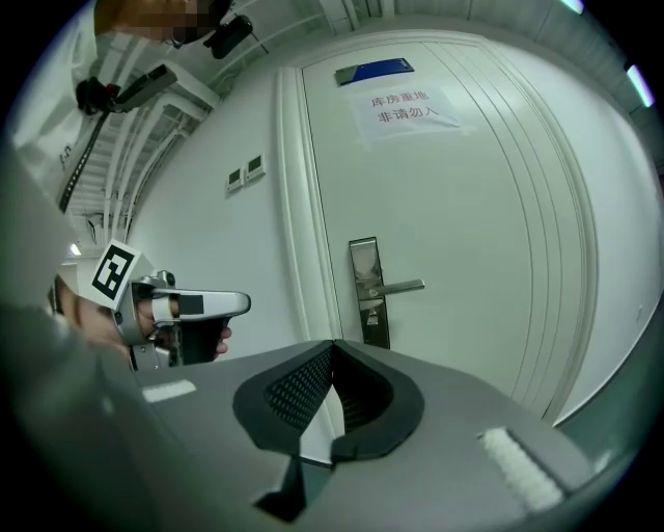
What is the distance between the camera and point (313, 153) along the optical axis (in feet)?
1.391

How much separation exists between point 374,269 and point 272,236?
325 millimetres

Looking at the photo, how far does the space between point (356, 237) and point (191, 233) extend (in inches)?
33.71

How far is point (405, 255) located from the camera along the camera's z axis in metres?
0.361

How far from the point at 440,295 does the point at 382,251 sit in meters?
0.181

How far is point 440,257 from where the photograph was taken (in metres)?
0.333

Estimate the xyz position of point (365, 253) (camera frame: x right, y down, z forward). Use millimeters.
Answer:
(80, -28, 384)

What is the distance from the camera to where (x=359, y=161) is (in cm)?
38.2

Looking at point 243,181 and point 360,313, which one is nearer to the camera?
point 360,313

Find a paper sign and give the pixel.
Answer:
(402,110)

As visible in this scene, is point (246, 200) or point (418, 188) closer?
point (418, 188)

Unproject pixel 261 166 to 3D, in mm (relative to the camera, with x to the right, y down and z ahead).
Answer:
(-251, -343, 471)

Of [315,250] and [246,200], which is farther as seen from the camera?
[246,200]

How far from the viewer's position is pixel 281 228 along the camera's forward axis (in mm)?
461

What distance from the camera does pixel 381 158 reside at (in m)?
0.363

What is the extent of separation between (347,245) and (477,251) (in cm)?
33.2

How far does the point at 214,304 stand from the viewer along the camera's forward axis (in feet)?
0.439

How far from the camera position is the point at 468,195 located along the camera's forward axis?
29.8 cm
